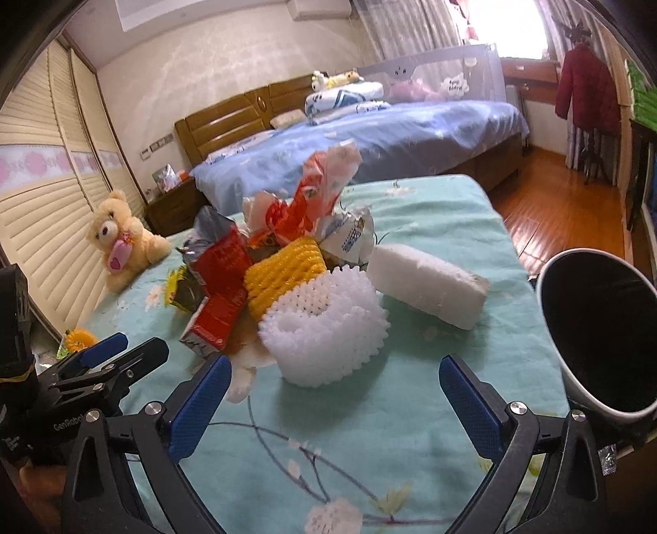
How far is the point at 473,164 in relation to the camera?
0.898m

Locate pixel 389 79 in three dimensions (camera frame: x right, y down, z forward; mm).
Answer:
(483, -1778, 1660)

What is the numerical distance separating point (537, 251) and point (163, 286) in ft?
3.897

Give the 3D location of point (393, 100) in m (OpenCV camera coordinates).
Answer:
(0.529, -1.622, 1.782)

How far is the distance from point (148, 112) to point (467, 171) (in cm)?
257.4

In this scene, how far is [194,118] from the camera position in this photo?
169.9cm

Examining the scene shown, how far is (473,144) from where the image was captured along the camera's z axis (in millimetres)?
806

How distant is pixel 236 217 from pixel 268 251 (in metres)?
0.283

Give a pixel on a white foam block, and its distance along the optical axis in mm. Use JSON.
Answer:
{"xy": [427, 284], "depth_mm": 144}

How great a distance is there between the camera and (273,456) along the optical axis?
0.126 m

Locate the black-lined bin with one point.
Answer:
(604, 337)

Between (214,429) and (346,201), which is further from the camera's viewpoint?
(346,201)

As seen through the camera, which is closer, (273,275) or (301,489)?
(301,489)

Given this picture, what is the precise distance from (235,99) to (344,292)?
259.6 centimetres

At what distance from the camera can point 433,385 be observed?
134 millimetres

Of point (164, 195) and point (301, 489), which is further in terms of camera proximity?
point (164, 195)

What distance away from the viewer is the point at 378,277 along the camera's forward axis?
0.163 metres

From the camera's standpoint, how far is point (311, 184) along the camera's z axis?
0.639ft

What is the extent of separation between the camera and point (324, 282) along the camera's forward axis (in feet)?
0.501
